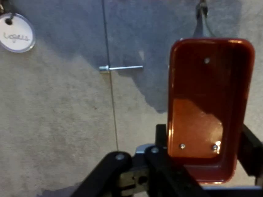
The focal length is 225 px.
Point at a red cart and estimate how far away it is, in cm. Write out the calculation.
Position in the image: (210, 99)
Edge pixels: (168, 106), (245, 112)
Span in the image = sqrt((245 - 168)^2 + (112 - 106)^2) = 77 px
Actual span ≈ 4.8 cm
Distance = focal length * actual span / span in the image = 225 * 4.8 / 77 = 14.0 cm
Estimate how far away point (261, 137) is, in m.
0.225
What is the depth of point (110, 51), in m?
0.200
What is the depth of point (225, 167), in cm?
16.2
